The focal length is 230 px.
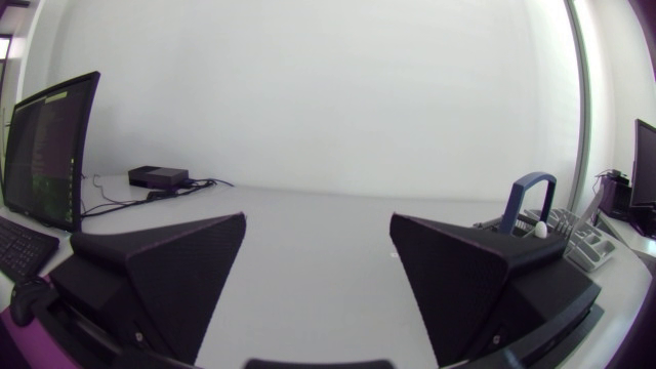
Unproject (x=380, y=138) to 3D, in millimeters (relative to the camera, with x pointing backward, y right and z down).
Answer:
(-775, 215, -97)

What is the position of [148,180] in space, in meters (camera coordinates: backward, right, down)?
(-0.670, -0.608, 0.049)

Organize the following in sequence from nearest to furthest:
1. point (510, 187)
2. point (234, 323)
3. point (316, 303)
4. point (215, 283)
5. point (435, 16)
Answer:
point (215, 283), point (234, 323), point (316, 303), point (435, 16), point (510, 187)

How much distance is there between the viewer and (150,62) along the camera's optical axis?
2.473ft

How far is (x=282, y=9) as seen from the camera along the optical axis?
2.303 feet

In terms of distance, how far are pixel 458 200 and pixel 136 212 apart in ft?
3.604

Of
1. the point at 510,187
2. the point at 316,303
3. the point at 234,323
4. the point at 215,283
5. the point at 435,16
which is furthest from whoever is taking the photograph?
the point at 510,187

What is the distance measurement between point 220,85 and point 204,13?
0.343 meters

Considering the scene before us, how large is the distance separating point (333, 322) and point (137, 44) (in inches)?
50.11

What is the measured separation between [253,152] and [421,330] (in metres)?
0.736

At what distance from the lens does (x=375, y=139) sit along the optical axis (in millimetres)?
777

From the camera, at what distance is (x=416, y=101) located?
2.440 feet

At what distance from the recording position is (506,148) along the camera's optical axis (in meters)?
0.748

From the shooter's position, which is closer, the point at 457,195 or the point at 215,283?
the point at 215,283

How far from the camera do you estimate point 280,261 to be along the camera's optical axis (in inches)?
15.44

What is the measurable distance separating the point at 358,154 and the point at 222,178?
509 mm

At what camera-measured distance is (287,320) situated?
255mm

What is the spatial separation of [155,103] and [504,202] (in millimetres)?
1566

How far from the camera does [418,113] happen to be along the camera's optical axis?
75.1cm

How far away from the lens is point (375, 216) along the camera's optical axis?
62.6 cm

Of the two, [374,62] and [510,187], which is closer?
[374,62]

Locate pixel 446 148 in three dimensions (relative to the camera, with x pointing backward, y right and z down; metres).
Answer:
(-0.767, 0.474, -0.071)

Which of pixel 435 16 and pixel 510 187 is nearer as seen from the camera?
pixel 435 16
